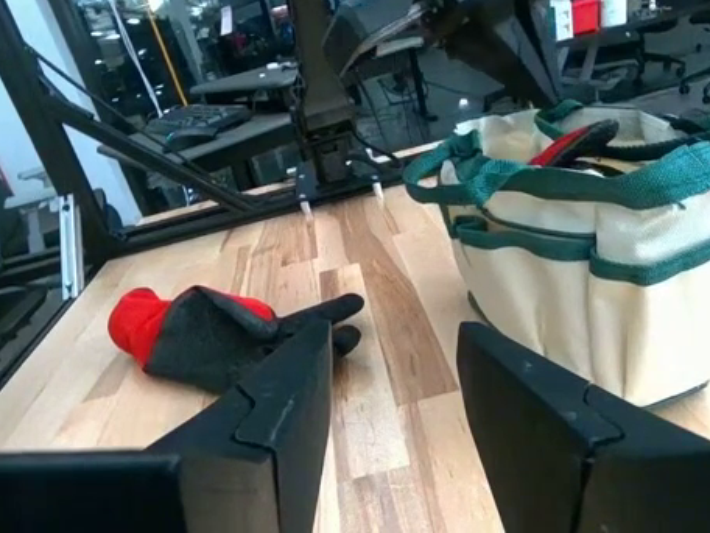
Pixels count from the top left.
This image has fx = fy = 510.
> Operator check: the glove at pixel <198, 338> left or right of TCP?
Options: left | right
left
> How far apart sideways are the gripper tips and the bag at pixel <592, 245>, and in what direction?
Options: 10 cm to the right | 10 cm to the left
10 cm to the right
> how far in front of the tool tip is the bag at pixel <592, 245>, along the approach
Options: 13 cm | 6 cm
13 cm
> What depth would a depth sensor at the camera report for the glove at pixel <198, 338>?
Options: 92 cm | 42 cm | 136 cm | 62 cm
42 cm
